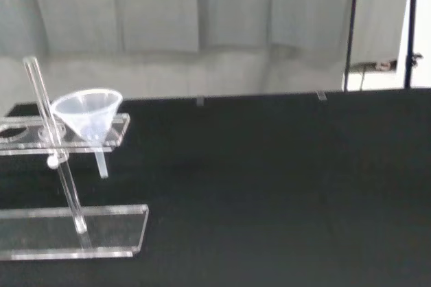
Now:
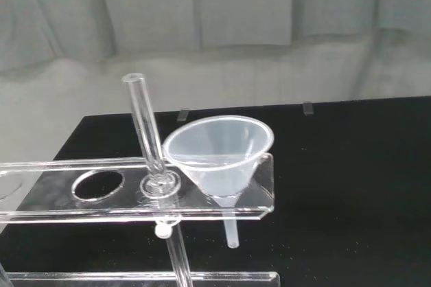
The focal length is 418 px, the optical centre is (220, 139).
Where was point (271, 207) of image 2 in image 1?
[117, 141]
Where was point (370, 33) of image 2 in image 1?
[266, 46]
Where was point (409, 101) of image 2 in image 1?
[275, 97]
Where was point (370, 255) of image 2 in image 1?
[214, 195]
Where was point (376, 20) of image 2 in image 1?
[269, 35]
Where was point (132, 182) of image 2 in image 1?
[32, 130]
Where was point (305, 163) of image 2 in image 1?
[187, 139]
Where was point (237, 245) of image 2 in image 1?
[106, 176]
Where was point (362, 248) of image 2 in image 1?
[210, 191]
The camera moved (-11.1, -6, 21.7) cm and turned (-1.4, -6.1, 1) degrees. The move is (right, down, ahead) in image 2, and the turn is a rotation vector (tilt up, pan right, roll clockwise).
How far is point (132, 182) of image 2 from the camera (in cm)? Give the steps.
In image 1: (32, 130)
Lens distortion: small
Corrected for the turn = (32, 130) rotated by (1.4, 6.1, -1) degrees = (83, 123)
Disparity in y = 123 - 182 = -59 px
Pixels from centre = 123 - 139 = -16 px
Depth = (focal length · move down - pixels from centre · move ahead) / disparity = (418 · (-6) - (-16) · 21.7) / (-59) = (-2508 - (-347.2)) / (-59) = -2160.8 / (-59) = 36.6 cm
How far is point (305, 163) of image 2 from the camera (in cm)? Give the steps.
In image 1: (187, 139)
Lens distortion: small
Corrected for the turn = (187, 139) rotated by (1.4, 6.1, -1) degrees = (231, 129)
Disparity in x = 231 - 305 = -74 px
Pixels from centre = 231 - 220 = 11 px
Depth = (focal length · move right - pixels from centre · move ahead) / disparity = (418 · (-11.1) - 11 · 21.7) / (-74) = (-4639.8 - 238.7) / (-74) = -4878.5 / (-74) = 65.9 cm
